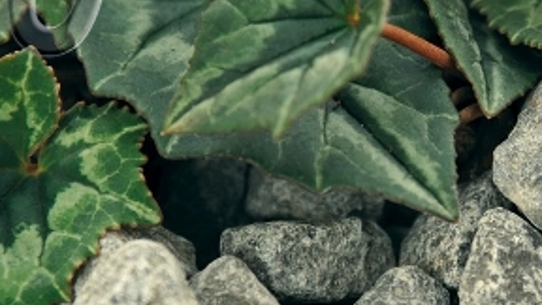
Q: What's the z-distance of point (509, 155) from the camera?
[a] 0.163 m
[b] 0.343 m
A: b
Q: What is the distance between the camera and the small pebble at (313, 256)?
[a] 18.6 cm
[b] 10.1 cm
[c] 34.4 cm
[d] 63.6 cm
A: c
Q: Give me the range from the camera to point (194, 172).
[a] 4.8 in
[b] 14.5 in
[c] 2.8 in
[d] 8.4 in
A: b
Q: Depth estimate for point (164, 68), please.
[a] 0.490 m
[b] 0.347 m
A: b
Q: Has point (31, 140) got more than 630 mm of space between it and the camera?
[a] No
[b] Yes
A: a
